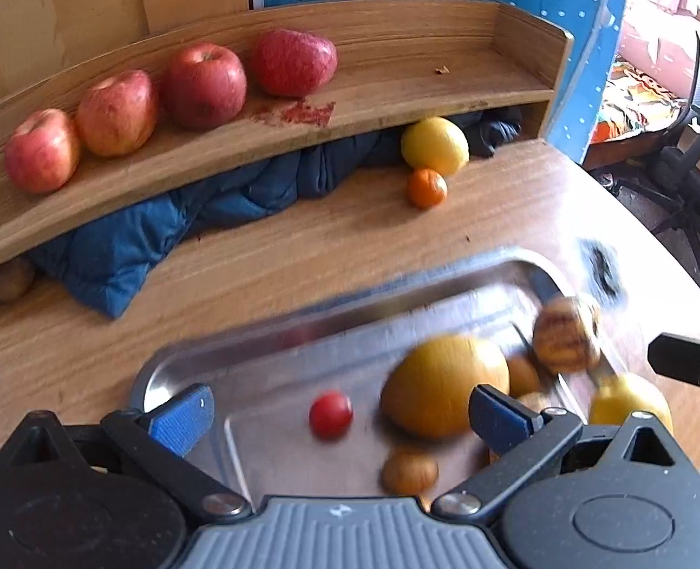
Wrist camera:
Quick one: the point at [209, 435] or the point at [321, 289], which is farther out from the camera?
The point at [321, 289].
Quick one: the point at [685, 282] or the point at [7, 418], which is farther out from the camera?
The point at [685, 282].
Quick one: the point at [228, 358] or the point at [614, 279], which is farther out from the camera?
The point at [614, 279].
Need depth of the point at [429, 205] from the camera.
32.4 cm.
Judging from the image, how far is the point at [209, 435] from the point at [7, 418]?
16.4 cm.
